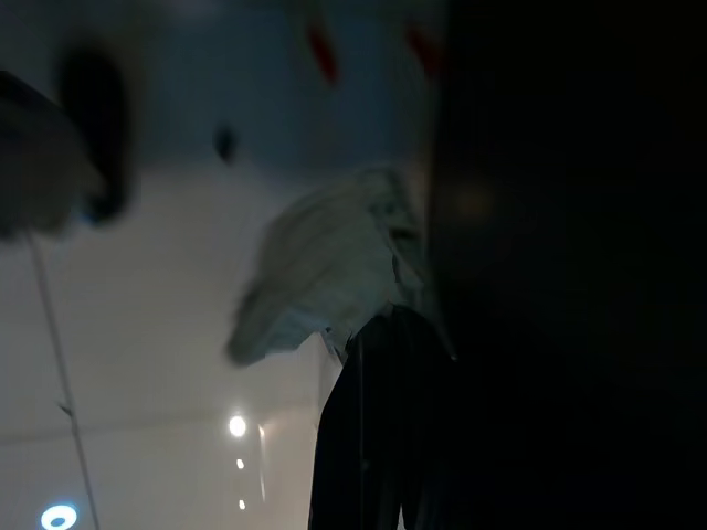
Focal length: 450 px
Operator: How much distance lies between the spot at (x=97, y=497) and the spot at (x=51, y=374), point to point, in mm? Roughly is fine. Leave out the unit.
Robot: 259
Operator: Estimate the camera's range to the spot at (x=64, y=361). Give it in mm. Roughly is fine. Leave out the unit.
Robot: 643
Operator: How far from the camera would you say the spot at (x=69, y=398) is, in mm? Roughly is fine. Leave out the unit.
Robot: 676
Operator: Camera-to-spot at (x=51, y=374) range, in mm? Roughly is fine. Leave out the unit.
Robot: 648
